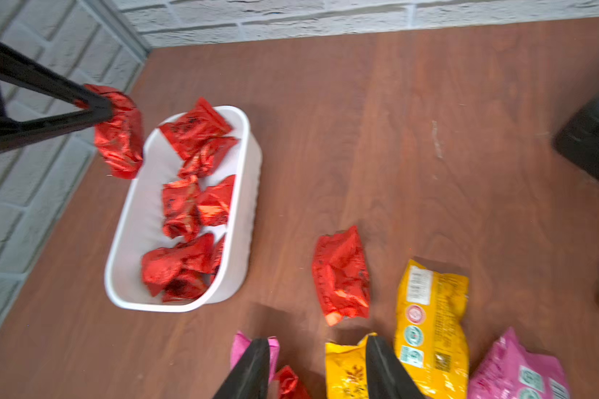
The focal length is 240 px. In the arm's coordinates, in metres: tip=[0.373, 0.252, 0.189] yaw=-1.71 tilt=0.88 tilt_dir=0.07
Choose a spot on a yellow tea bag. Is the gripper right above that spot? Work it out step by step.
Yellow tea bag: pixel (433, 294)
Going straight down, the gripper lands at: (361, 334)
Offset right in the image ≈ 0.068 m
Offset up in the image ≈ 0.033 m
Image right, in the arm's axes = (cos(yaw), sin(yaw)) = (cos(-1.71), sin(-1.71)) = (-0.139, -0.990)
Image up, in the arm's axes = (-sin(yaw), cos(yaw)) = (0.990, -0.139)
Move = offset right × image right + offset up × image up = 0.068 × (-0.139, -0.990) + 0.033 × (0.990, -0.139) = (0.023, -0.072) m
Target = tip + move = (0.373, 0.252) + (0.023, -0.072) = (0.396, 0.180) m
Distance to move = √(0.023² + (-0.072)²) = 0.076 m
Lined up (within 0.02 m)? 0.076 ≥ 0.02, so no
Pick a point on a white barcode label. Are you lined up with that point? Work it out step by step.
White barcode label: pixel (421, 276)
Going straight down, the gripper lands at: (361, 334)
Offset right in the image ≈ 0.061 m
Offset up in the image ≈ 0.049 m
Image right, in the arm's axes = (cos(yaw), sin(yaw)) = (cos(-1.71), sin(-1.71)) = (-0.139, -0.990)
Image up, in the arm's axes = (-sin(yaw), cos(yaw)) = (0.990, -0.139)
Move = offset right × image right + offset up × image up = 0.061 × (-0.139, -0.990) + 0.049 × (0.990, -0.139) = (0.040, -0.067) m
Target = tip + move = (0.373, 0.252) + (0.040, -0.067) = (0.413, 0.185) m
Distance to move = √(0.040² + (-0.067)²) = 0.078 m
Lined up (within 0.02 m)? 0.078 ≥ 0.02, so no
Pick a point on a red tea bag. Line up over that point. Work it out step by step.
Red tea bag: pixel (338, 267)
Going straight down, the gripper lands at: (361, 334)
Offset right in the image ≈ -0.020 m
Offset up in the image ≈ 0.061 m
Image right, in the arm's axes = (cos(yaw), sin(yaw)) = (cos(-1.71), sin(-1.71)) = (-0.139, -0.990)
Image up, in the arm's axes = (-sin(yaw), cos(yaw)) = (0.990, -0.139)
Move = offset right × image right + offset up × image up = -0.020 × (-0.139, -0.990) + 0.061 × (0.990, -0.139) = (0.063, 0.011) m
Target = tip + move = (0.373, 0.252) + (0.063, 0.011) = (0.436, 0.263) m
Distance to move = √(0.063² + 0.011²) = 0.064 m
Lined up before the move (within 0.02 m)? 0.064 ≥ 0.02, so no
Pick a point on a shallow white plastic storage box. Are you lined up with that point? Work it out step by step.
Shallow white plastic storage box: pixel (138, 237)
Going straight down, the gripper lands at: (361, 334)
Offset right in the image ≈ -0.280 m
Offset up in the image ≈ 0.103 m
Image right, in the arm's axes = (cos(yaw), sin(yaw)) = (cos(-1.71), sin(-1.71)) = (-0.139, -0.990)
Image up, in the arm's axes = (-sin(yaw), cos(yaw)) = (0.990, -0.139)
Move = offset right × image right + offset up × image up = -0.280 × (-0.139, -0.990) + 0.103 × (0.990, -0.139) = (0.141, 0.263) m
Target = tip + move = (0.373, 0.252) + (0.141, 0.263) = (0.514, 0.515) m
Distance to move = √(0.141² + 0.263²) = 0.298 m
Lined up (within 0.02 m)? 0.298 ≥ 0.02, so no
